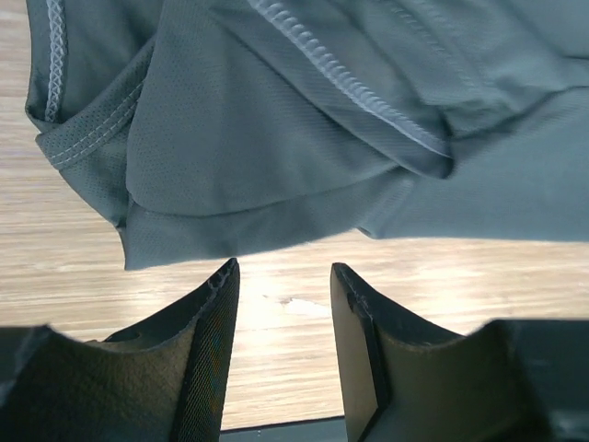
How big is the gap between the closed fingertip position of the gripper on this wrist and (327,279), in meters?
0.067

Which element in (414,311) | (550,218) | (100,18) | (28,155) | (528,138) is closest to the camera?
(100,18)

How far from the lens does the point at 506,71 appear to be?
5.92 inches

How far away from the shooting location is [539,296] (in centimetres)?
25.3

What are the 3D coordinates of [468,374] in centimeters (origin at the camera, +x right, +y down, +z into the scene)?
(2.0, 1.8, 4.2)

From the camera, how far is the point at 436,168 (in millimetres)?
169

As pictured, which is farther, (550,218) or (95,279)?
(550,218)

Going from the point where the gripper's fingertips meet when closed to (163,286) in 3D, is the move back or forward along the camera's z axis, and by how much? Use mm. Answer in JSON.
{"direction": "forward", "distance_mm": 46}

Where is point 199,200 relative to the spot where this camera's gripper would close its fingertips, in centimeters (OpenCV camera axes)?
(-3.8, -2.8, 0.7)

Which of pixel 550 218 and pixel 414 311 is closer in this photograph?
pixel 550 218

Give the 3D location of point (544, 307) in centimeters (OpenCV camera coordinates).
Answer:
(18.2, 6.2, 26.2)

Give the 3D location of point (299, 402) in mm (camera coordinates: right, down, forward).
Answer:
(3, 145, 289)

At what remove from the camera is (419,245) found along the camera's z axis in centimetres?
20.6

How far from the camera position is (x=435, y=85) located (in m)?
0.148

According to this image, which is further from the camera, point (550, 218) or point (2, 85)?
point (550, 218)

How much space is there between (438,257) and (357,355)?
0.144m

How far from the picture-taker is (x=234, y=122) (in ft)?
0.471

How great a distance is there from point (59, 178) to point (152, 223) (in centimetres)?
4.2

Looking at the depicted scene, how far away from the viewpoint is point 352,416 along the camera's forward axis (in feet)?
0.316

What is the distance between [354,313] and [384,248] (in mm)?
117

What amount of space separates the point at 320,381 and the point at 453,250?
14.3 cm

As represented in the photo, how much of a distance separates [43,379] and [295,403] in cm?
28.8

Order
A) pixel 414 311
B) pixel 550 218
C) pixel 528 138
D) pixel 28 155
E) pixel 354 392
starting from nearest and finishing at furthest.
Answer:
pixel 354 392 < pixel 28 155 < pixel 528 138 < pixel 550 218 < pixel 414 311

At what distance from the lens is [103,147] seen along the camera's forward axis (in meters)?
0.142

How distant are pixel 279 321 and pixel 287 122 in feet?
0.428

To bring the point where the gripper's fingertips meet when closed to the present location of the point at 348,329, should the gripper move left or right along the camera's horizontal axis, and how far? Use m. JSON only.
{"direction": "right", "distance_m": 0.018}

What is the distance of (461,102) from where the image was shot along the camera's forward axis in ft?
0.510
